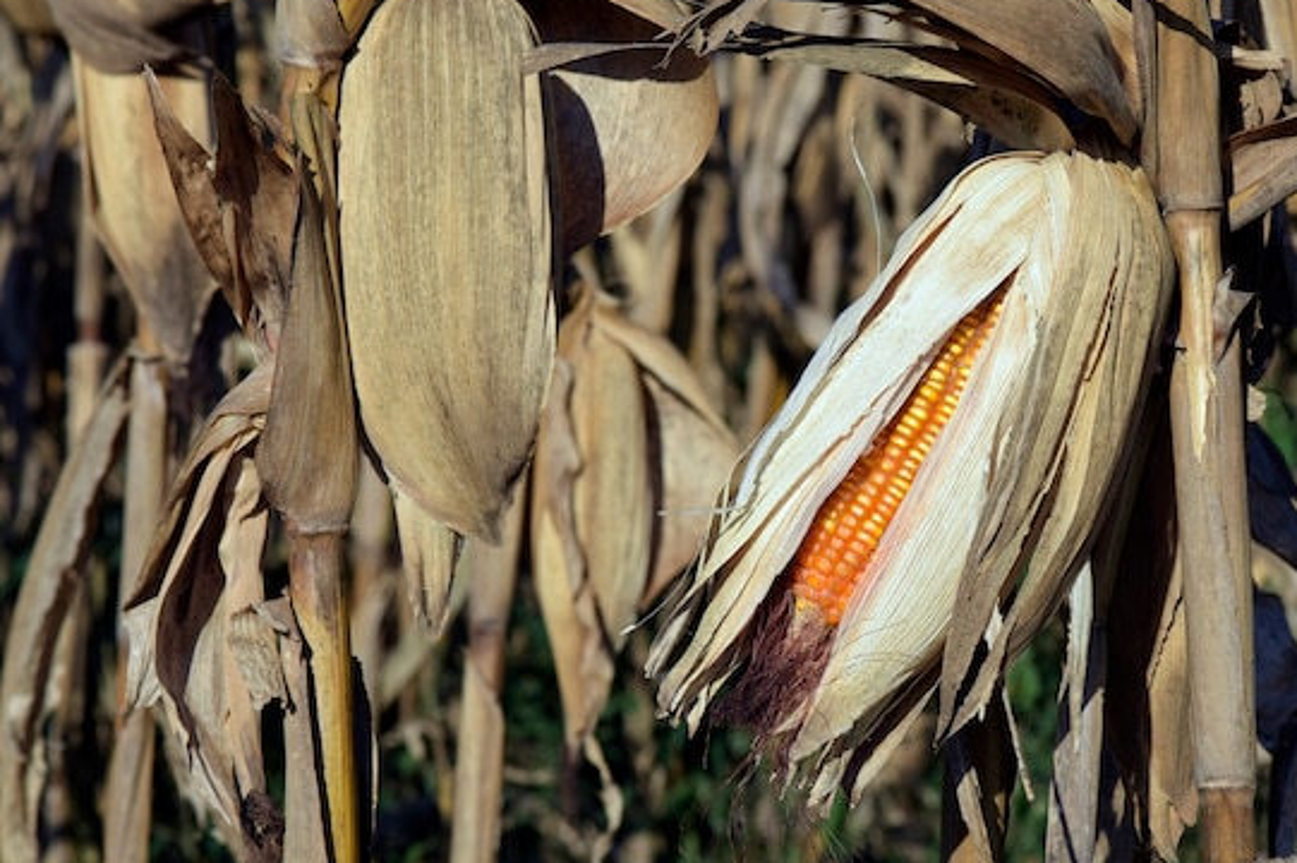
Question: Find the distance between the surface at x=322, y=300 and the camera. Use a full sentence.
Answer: The distance from the camera to the surface at x=322, y=300 is 964 millimeters.

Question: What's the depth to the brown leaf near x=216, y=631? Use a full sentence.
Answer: Relative to the camera, the brown leaf near x=216, y=631 sits at a depth of 1050 millimeters.

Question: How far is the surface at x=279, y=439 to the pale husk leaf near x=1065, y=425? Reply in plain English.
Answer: Straight-line distance, the surface at x=279, y=439 to the pale husk leaf near x=1065, y=425: 276 millimeters.

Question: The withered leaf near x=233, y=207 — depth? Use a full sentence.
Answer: The withered leaf near x=233, y=207 sits 994 millimeters from the camera.

